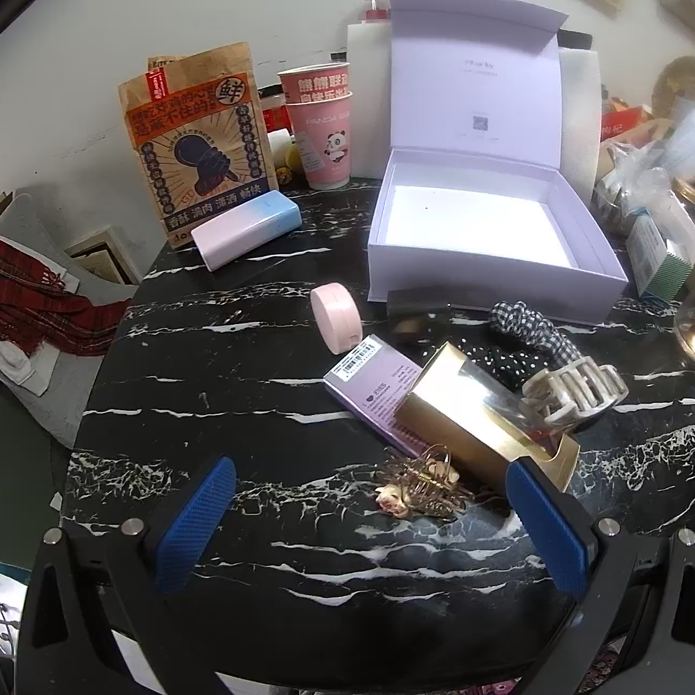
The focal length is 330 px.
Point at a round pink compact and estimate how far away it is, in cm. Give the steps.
Pixel: (334, 316)
Endpoints: (323, 284), (351, 349)
Size in pixels = sqrt((351 - 323)^2 + (349 - 284)^2) = 71 px
Real size: about 4.9 cm
Distance = focal length * real size / size in pixels = 330 * 4.9 / 71 = 22.8 cm
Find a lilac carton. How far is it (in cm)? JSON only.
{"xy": [369, 385], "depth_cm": 21.6}
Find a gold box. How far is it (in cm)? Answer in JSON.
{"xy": [476, 411], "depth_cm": 15.4}
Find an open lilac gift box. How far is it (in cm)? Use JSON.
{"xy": [486, 236], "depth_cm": 32.3}
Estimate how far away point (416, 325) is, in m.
0.216
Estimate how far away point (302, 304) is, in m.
0.283
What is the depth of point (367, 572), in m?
0.164
